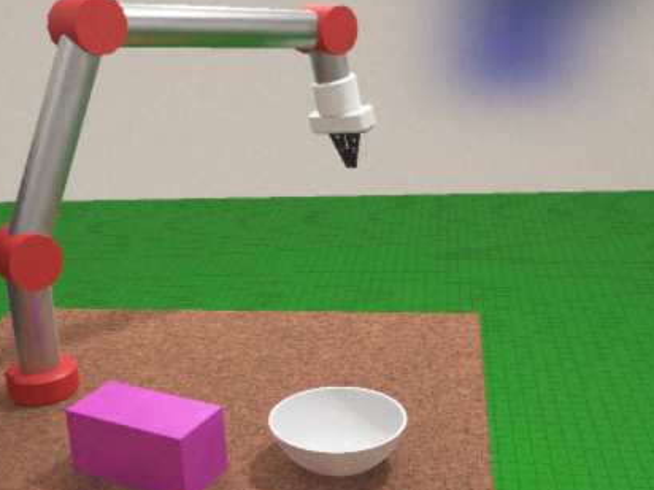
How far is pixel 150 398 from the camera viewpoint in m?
0.926

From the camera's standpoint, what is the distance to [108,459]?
0.899 meters

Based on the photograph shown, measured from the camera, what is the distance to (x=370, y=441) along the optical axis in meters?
0.958

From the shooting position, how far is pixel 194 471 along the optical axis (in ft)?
2.862

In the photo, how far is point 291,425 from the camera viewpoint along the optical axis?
3.147 ft

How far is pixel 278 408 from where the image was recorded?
3.119 feet

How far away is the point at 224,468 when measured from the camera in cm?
92.2

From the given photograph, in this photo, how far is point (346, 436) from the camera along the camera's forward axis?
97.3 centimetres
